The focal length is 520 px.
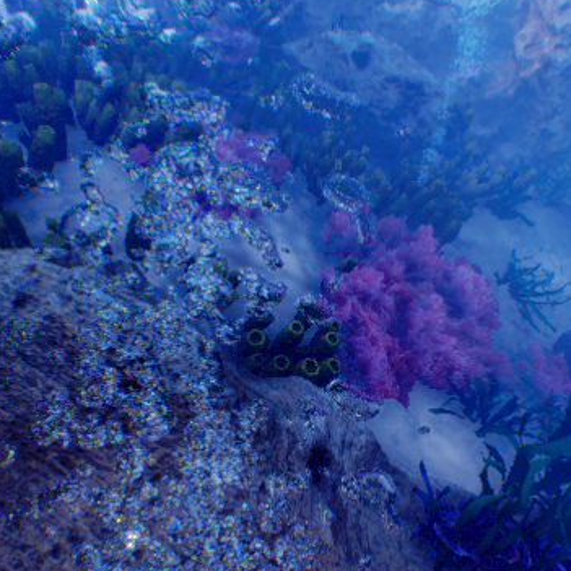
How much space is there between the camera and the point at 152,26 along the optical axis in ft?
27.9

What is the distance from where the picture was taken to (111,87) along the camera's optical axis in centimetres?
628

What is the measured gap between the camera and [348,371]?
4.86 metres

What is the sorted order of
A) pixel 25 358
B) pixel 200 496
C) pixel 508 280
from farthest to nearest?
pixel 508 280 → pixel 200 496 → pixel 25 358

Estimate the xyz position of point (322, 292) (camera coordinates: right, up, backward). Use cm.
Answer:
(44, -11, -586)

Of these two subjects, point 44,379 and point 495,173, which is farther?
point 495,173

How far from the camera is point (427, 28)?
1113cm

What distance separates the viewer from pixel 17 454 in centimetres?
222

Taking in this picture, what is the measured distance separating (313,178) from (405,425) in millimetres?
3944

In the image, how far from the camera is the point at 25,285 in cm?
244

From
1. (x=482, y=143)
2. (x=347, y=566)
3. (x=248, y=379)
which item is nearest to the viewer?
(x=347, y=566)

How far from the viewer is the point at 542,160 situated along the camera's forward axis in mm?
10738

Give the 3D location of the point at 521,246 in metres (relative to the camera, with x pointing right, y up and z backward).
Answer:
(4.40, 0.68, -9.54)

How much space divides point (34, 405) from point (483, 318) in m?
6.52

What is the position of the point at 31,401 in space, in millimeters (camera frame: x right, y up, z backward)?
(-1066, -507, -2261)

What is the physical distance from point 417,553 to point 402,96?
7.58m

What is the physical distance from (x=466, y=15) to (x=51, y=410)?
11961mm

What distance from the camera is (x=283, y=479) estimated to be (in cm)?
291

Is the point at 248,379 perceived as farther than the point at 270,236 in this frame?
No

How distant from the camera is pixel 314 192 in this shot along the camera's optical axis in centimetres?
773

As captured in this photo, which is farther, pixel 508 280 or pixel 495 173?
pixel 495 173

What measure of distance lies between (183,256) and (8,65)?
294cm

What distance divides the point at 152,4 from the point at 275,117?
2663mm
